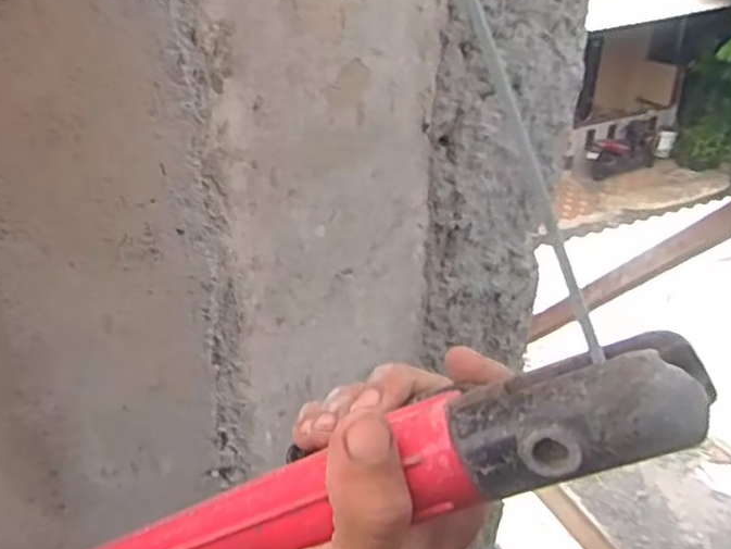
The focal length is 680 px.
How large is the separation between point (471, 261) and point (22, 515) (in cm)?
58.1

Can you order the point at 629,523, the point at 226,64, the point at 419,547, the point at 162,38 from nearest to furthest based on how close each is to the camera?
the point at 419,547
the point at 162,38
the point at 226,64
the point at 629,523

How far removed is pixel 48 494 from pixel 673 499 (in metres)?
1.20

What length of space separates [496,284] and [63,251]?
58.8 centimetres

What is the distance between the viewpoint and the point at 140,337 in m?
0.54

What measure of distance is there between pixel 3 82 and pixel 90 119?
0.06m

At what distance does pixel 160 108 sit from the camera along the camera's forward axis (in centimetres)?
47.7

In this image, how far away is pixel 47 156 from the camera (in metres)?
0.45

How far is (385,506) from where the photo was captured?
0.645 ft

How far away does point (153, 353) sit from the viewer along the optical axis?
0.55 m

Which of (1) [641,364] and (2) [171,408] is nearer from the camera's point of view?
(1) [641,364]

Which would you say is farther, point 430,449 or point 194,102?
point 194,102

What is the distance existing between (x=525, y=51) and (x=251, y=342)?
0.43 metres

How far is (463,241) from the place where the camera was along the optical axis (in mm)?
845

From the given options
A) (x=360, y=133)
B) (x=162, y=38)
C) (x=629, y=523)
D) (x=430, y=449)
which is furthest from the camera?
(x=629, y=523)

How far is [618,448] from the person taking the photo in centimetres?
18.9

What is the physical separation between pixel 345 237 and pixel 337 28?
19.1 centimetres

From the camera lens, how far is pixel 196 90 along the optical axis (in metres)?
0.49

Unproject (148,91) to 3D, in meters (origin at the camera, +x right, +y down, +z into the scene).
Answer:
(-0.154, -0.128, 0.468)

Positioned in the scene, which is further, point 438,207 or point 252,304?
point 438,207

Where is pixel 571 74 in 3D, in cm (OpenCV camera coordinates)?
(22.3, -22.6, 87.5)

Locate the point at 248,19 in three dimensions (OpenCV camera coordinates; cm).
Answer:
(-9.0, -18.7, 50.8)

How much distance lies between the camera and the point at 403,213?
738mm
